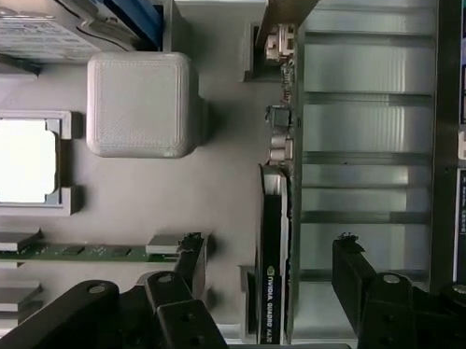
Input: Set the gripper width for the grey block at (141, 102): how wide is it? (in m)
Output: about 0.029 m
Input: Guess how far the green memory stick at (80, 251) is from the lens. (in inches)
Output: about 8.8 in
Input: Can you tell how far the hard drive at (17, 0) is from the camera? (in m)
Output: about 0.117 m
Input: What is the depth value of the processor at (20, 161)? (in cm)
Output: about 22.0 cm
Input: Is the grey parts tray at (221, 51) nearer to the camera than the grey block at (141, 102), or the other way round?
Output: the grey block
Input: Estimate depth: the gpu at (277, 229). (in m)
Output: about 0.163 m
